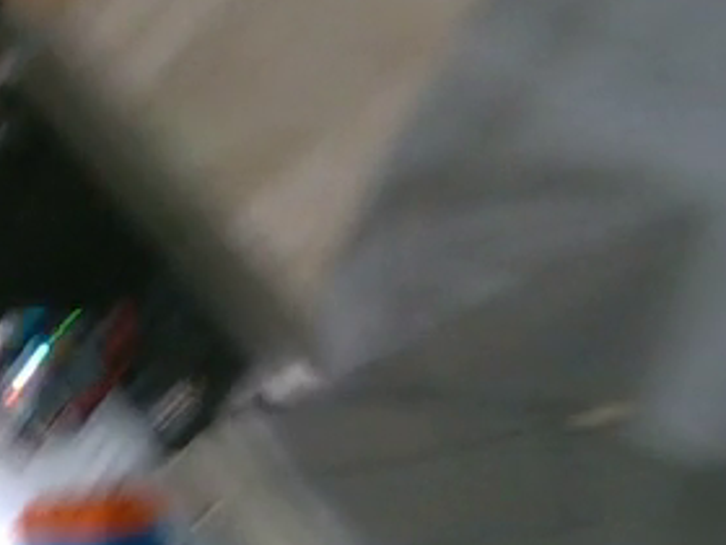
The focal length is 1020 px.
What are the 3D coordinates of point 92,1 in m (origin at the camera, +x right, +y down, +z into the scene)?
(-0.120, -0.120, 0.455)

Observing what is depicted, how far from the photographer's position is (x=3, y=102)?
487 millimetres

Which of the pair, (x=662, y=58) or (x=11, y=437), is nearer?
(x=662, y=58)

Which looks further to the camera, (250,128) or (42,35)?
(42,35)

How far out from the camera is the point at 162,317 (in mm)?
416

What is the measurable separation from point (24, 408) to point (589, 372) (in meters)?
0.274

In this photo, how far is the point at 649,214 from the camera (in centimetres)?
29.6

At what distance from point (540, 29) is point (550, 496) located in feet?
0.471

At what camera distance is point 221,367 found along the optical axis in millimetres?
402

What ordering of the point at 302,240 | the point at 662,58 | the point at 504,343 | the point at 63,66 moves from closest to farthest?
1. the point at 662,58
2. the point at 504,343
3. the point at 302,240
4. the point at 63,66

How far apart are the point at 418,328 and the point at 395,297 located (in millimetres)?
14

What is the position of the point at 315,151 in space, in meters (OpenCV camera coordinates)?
(-0.018, -0.044, 0.379)

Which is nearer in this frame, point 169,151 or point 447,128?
point 447,128

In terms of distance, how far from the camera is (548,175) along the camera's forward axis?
32.2 cm

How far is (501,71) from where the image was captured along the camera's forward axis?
332mm

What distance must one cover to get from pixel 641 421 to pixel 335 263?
0.407ft

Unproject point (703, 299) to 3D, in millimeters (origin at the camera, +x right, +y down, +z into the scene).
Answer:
(93, 8, 283)

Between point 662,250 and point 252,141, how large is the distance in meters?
0.170

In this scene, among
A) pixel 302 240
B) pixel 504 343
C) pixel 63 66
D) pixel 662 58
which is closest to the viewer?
pixel 662 58

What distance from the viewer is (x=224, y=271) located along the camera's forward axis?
0.405 m

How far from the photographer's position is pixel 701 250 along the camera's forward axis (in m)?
0.282

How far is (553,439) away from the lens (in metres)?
0.318

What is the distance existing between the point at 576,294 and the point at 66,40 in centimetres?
27.5
